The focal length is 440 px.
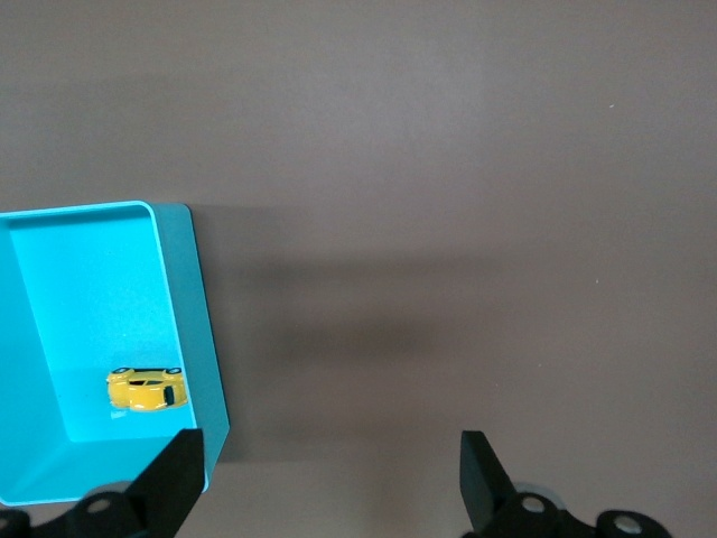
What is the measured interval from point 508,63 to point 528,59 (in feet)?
0.07

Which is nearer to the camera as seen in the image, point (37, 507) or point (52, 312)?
point (52, 312)

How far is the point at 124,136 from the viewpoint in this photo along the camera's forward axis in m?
0.48

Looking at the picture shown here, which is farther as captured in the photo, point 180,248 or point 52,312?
point 52,312

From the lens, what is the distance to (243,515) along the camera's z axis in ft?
1.97

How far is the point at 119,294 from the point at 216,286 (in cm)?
12.2

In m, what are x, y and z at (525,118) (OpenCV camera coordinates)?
(0.177, -0.168, 0.466)

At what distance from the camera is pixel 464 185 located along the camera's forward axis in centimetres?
48.5

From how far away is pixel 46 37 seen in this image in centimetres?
46.4

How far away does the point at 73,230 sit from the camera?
0.51 m

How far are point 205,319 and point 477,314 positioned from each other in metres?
0.32

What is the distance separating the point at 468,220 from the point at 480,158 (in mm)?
69

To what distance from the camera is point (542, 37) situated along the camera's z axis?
1.467 feet

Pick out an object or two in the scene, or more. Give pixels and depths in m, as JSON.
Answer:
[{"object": "car", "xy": [147, 390], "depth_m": 0.514}]

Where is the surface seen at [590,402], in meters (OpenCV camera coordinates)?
(0.287, 0.162, 0.541)

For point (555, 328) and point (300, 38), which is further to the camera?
point (555, 328)

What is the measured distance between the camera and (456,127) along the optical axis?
1.546 ft

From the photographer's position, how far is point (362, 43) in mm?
455
